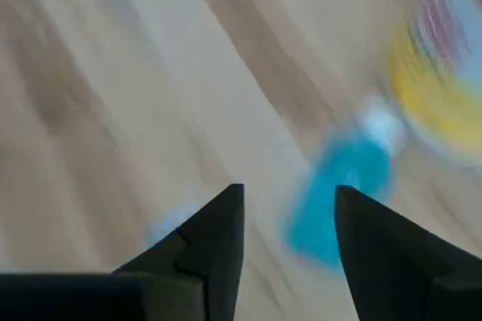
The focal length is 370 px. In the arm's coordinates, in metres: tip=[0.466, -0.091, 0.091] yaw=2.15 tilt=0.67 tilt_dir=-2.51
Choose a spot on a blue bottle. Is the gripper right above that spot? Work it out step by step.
Blue bottle: pixel (362, 147)
Spot straight below the gripper: (281, 226)
Offset right in the image ≈ 0.048 m
Offset up in the image ≈ 0.044 m
Image right, in the arm's axes = (cos(yaw), sin(yaw)) = (cos(2.15), sin(2.15)) = (-0.547, 0.837)
Image up, in the arm's axes = (-sin(yaw), cos(yaw)) = (-0.837, -0.547)
Move = offset right × image right + offset up × image up = 0.048 × (-0.547, 0.837) + 0.044 × (-0.837, -0.547) = (-0.063, 0.016) m
New position = tip + move = (0.466, -0.091) + (-0.063, 0.016) = (0.403, -0.075) m
Length of the move = √((-0.063)² + 0.016²) = 0.065 m
Lined up (within 0.02 m)? 0.065 ≥ 0.02, so no
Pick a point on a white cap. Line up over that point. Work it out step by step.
White cap: pixel (380, 122)
Spot straight below the gripper: (281, 226)
Offset right in the image ≈ 0.060 m
Offset up in the image ≈ 0.059 m
Image right, in the arm's axes = (cos(yaw), sin(yaw)) = (cos(2.15), sin(2.15)) = (-0.547, 0.837)
Image up, in the arm's axes = (-sin(yaw), cos(yaw)) = (-0.837, -0.547)
Move = offset right × image right + offset up × image up = 0.060 × (-0.547, 0.837) + 0.059 × (-0.837, -0.547) = (-0.082, 0.018) m
New position = tip + move = (0.466, -0.091) + (-0.082, 0.018) = (0.384, -0.073) m
Length of the move = √((-0.082)² + 0.018²) = 0.084 m
Lined up before the move (within 0.02 m)? 0.084 ≥ 0.02, so no
